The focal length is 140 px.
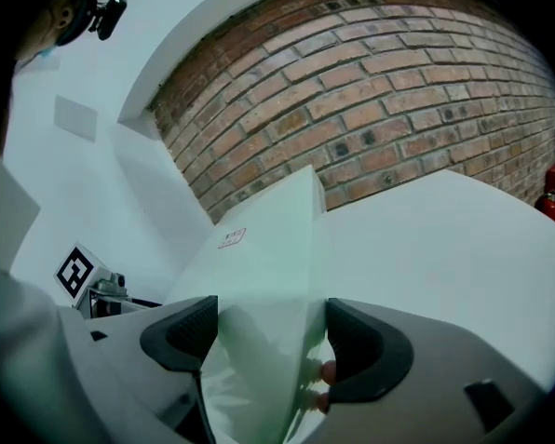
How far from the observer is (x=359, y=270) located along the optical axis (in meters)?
0.213

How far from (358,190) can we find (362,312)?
353mm

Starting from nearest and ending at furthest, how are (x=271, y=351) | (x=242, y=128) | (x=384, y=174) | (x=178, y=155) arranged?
(x=271, y=351)
(x=384, y=174)
(x=242, y=128)
(x=178, y=155)

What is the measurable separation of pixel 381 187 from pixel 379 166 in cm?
5.8

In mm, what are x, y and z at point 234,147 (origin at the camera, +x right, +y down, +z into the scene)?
(-125, -218, 376)

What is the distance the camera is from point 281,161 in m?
0.365

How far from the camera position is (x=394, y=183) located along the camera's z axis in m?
0.310

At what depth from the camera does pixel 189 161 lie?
0.427 m

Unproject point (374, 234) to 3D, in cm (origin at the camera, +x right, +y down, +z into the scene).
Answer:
(19.4, 2.3, 24.8)

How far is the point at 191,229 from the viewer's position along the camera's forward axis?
444 mm

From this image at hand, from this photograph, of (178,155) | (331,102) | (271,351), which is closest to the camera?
(271,351)

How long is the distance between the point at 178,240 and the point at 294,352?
466 millimetres

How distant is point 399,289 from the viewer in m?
0.151

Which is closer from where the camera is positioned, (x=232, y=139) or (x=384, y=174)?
(x=384, y=174)

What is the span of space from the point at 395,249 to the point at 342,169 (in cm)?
23.1

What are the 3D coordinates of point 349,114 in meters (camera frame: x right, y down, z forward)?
(0.173, -0.261, 0.272)

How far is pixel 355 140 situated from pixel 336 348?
396mm

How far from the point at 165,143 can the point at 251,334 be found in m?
0.648

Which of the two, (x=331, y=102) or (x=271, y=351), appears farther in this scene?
(x=331, y=102)

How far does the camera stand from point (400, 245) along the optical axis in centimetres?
19.7

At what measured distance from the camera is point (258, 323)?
8.8cm

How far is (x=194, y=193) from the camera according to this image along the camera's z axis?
0.479 meters

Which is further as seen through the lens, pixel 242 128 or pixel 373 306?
pixel 242 128
